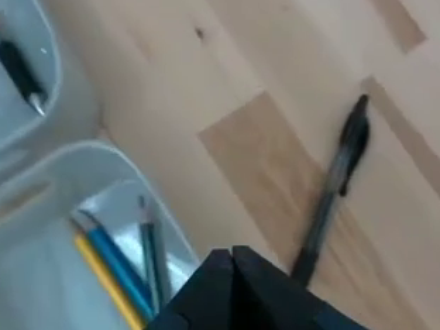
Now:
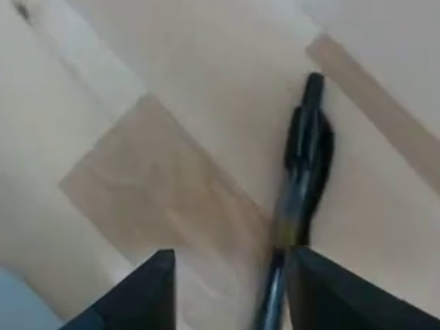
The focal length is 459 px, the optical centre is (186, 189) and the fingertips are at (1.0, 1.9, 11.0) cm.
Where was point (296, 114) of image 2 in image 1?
[350, 116]
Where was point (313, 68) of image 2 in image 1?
[363, 92]
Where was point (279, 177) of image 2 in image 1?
[334, 151]
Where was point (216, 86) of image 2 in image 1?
[306, 93]
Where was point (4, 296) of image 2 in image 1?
[142, 196]
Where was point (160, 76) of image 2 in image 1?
[274, 83]
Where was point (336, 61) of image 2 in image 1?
[376, 94]
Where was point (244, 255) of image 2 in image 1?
[305, 194]
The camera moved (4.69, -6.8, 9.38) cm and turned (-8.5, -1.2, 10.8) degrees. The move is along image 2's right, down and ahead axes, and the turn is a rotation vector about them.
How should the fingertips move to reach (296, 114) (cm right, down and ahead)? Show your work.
Match in image 1: (350, 116)
Lens distortion: small
Corrected for the turn = (350, 116) rotated by (8.5, 1.2, -10.8) degrees = (344, 11)
Disparity in y = 11 - 114 = -103 px
Pixels from centre = 11 - 189 = -178 px
Depth = (focal length × move down - pixels from centre × move ahead) / disparity = (459 × (-6.8) - (-178) × 9.38) / (-103) = (-3121.2 - (-1669.64)) / (-103) = -1451.56 / (-103) = 14.1 cm
Right of the camera = (x - centre x) × depth / focal length = (296 - 186) × 14.1 / 459 = 3.4 cm
Down from the camera = (y - centre y) × depth / focal length = (114 - 189) × 14.1 / 459 = -2.3 cm
From the fingertips = (right, down, depth) - fingertips = (3.4, -2.3, 14.1) - (1.0, 1.9, 11.0) = (2.4, -4.2, 3.1) cm
Between the fingers? no
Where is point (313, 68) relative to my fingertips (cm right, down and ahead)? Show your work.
Match in image 1: (363, 92)
Lens distortion: small
Corrected for the turn = (363, 92) rotated by (8.5, 1.2, -10.8) degrees = (354, -18)
Disparity in y = -18 - 68 = -86 px
Pixels from centre = -18 - 189 = -207 px
Depth = (focal length × move down - pixels from centre × move ahead) / disparity = (459 × (-6.8) - (-207) × 9.38) / (-86) = (-3121.2 - (-1941.66)) / (-86) = -1179.54 / (-86) = 13.7 cm
Right of the camera = (x - centre x) × depth / focal length = (313 - 186) × 13.7 / 459 = 3.8 cm
Down from the camera = (y - centre y) × depth / focal length = (68 - 189) × 13.7 / 459 = -3.6 cm
From the fingertips = (right, down, depth) - fingertips = (3.8, -3.6, 13.7) - (1.0, 1.9, 11.0) = (2.8, -5.5, 2.7) cm
Between the fingers? no
